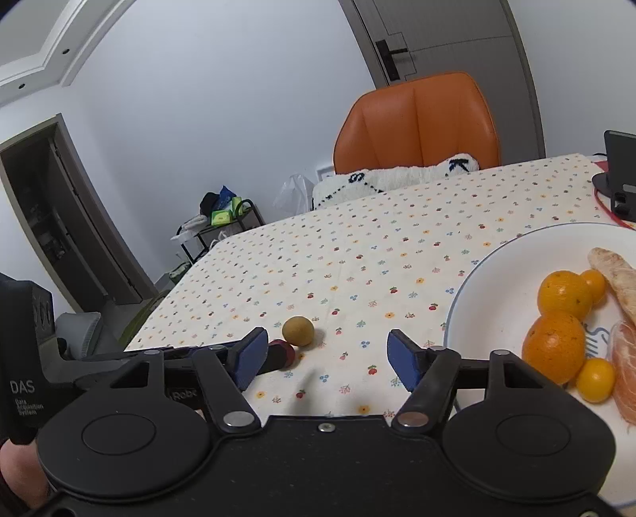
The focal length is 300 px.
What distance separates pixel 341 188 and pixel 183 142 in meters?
1.591

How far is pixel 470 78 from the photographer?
526 mm

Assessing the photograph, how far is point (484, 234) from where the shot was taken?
0.274m

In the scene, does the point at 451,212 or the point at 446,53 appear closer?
the point at 451,212

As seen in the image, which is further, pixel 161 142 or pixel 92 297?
pixel 92 297

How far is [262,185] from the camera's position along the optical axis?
186.1cm

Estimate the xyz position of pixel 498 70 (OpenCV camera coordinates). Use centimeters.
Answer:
(90.2, -101.0, 112.7)

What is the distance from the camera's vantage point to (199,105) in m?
1.598

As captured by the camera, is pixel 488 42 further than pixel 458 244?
Yes

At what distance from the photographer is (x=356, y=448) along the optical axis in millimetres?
49

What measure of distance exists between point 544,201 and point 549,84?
130.3 cm

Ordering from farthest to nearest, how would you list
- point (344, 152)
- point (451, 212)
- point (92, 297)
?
point (92, 297), point (344, 152), point (451, 212)

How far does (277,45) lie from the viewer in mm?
1319

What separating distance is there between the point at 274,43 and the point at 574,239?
173.4 cm

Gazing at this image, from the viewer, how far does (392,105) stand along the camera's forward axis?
704mm

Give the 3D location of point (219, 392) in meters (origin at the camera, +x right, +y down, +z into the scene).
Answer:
(-0.027, 0.033, 0.066)

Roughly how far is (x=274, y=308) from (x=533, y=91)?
1714 mm

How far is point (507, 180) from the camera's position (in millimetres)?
350

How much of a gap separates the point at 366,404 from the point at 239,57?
1849mm

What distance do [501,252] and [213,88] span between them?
1.907 meters

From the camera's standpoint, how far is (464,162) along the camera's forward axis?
554 mm

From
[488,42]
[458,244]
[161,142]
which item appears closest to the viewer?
[458,244]

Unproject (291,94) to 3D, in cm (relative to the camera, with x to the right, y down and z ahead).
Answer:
(-20.0, -94.8, 148.7)
